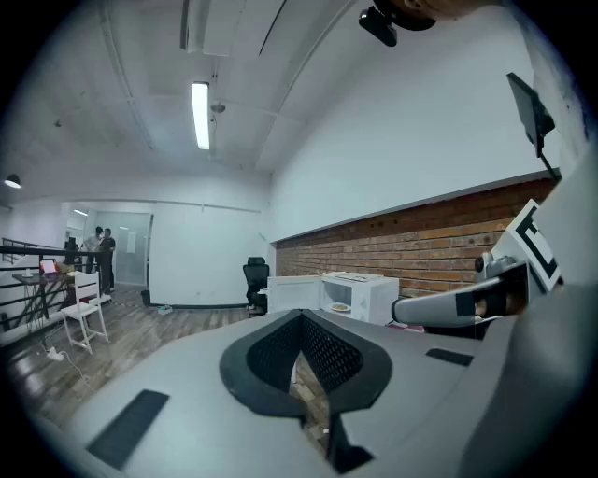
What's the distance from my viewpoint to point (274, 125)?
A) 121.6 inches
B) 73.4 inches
B
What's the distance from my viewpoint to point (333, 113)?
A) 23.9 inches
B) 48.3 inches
B
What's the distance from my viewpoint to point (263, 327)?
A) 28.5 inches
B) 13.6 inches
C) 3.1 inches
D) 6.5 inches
C
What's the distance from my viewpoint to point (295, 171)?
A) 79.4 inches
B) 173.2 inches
A
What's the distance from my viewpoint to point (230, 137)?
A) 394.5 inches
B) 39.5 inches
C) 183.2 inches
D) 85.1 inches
D
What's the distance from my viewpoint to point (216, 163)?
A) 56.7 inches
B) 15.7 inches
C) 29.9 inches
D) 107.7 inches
D
